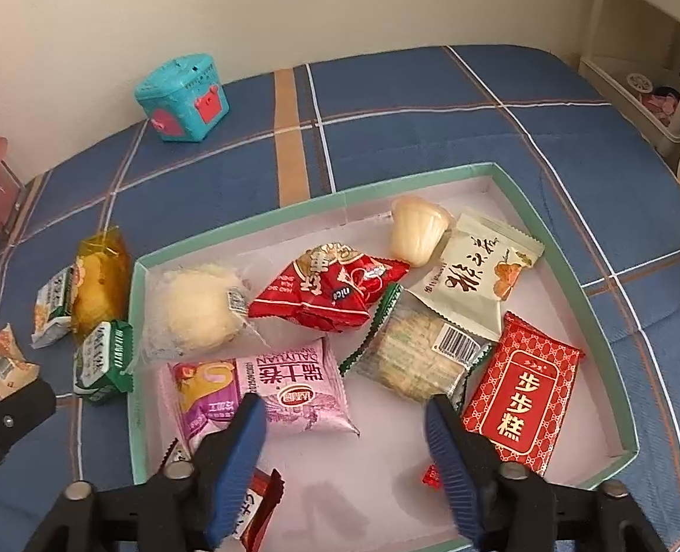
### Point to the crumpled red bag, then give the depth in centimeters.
x=329, y=285, 19 cm

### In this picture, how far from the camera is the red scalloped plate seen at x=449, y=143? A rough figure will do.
I can't answer that: there isn't a red scalloped plate in the photo.

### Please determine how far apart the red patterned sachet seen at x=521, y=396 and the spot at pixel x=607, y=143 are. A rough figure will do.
Approximately 32 cm.

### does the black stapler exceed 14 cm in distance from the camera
I can't find the black stapler in this picture.

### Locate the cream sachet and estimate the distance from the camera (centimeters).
x=476, y=273, 21 cm

